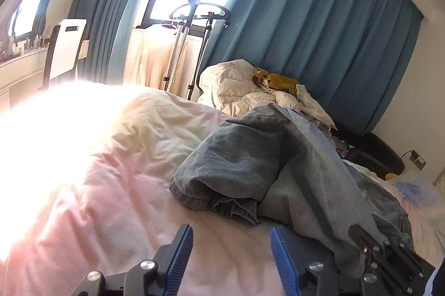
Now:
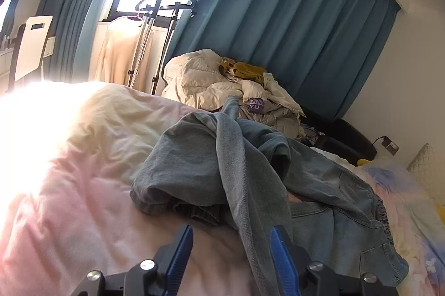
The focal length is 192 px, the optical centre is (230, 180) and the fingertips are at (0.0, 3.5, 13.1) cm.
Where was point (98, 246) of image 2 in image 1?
[140, 237]
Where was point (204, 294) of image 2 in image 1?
[239, 289]
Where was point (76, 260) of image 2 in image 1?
[117, 247]
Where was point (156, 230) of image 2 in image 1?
[197, 226]
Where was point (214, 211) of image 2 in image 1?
[252, 209]
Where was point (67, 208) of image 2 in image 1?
[112, 199]
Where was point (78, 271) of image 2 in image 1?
[118, 258]
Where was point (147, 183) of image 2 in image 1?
[189, 177]
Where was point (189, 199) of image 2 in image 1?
[228, 192]
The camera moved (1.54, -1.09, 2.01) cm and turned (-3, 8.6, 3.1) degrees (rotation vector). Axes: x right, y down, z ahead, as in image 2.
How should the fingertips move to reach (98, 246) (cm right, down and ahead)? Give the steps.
In image 1: (140, 237)
Lens distortion: too large to triangulate
Estimated depth: about 16.9 cm
Right of the camera: about -14.8 cm
Down from the camera: about 7.5 cm
Offset = (right, down, depth) - fingertips = (-14.8, 7.5, 16.9) - (0.0, 3.5, 13.1) = (-14.8, 4.0, 3.8) cm
Between the fingers? no
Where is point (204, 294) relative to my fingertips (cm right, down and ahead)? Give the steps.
In image 1: (239, 289)
Lens distortion: too large to triangulate
Estimated depth: about 18.8 cm
Right of the camera: about -2.9 cm
Down from the camera: about 13.0 cm
Offset = (right, down, depth) - fingertips = (-2.9, 13.0, 18.8) - (0.0, 3.5, 13.1) = (-2.9, 9.5, 5.7) cm
Between the fingers? no
